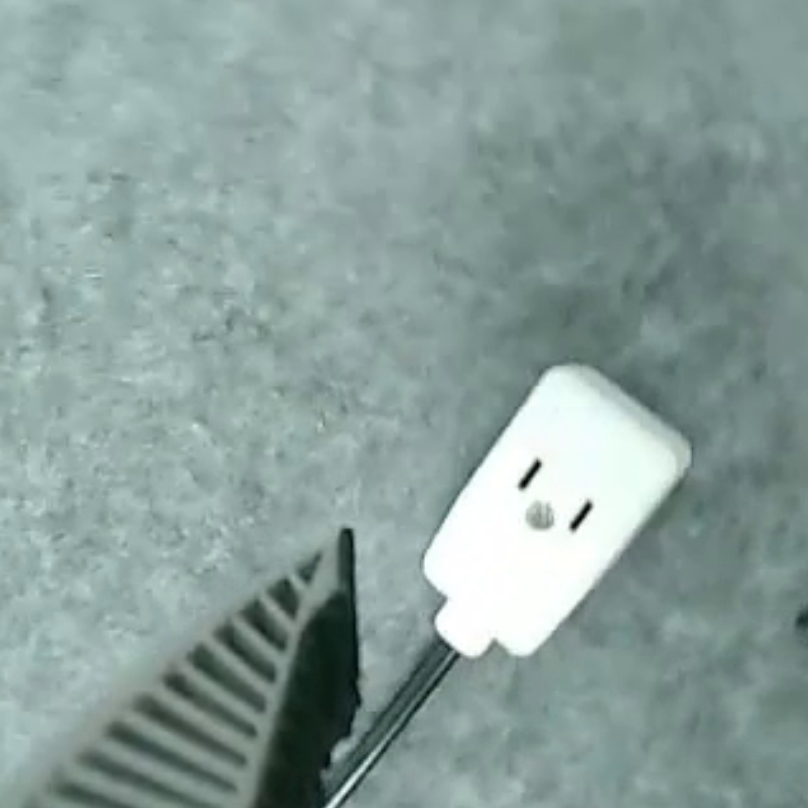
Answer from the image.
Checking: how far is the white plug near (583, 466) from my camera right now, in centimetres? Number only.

21.0

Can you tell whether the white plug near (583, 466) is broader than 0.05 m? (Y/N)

N

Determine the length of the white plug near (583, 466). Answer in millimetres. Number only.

60

